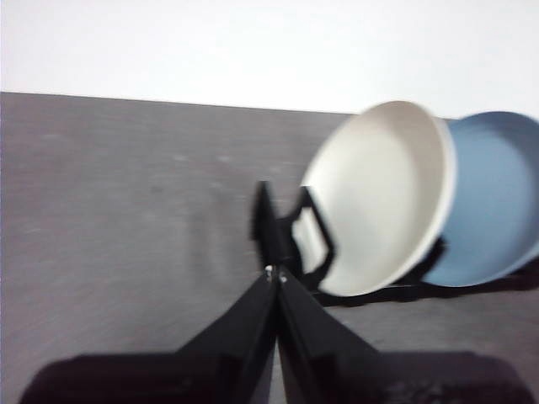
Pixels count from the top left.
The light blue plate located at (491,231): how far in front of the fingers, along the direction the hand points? 24.8 cm
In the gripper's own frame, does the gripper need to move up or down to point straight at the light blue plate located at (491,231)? down
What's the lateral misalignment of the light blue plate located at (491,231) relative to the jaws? 22.3 cm right
